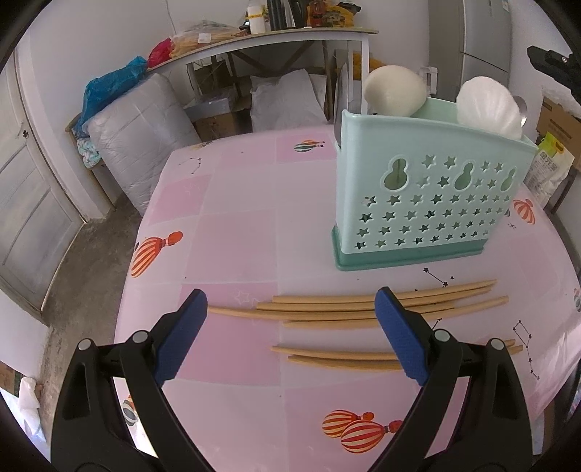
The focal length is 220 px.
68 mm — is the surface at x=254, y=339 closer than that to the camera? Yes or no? No.
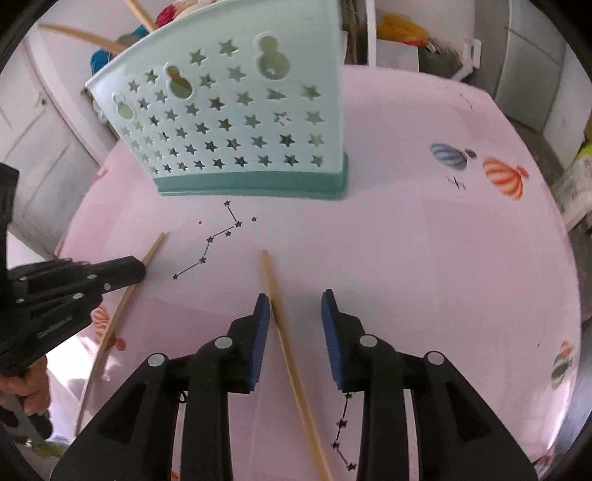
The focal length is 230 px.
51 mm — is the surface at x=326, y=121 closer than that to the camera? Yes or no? No.
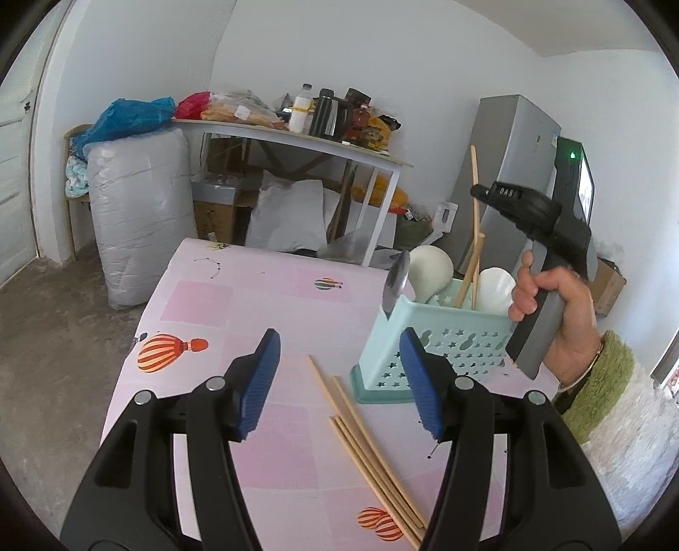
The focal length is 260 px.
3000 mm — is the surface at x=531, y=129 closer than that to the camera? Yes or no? Yes.
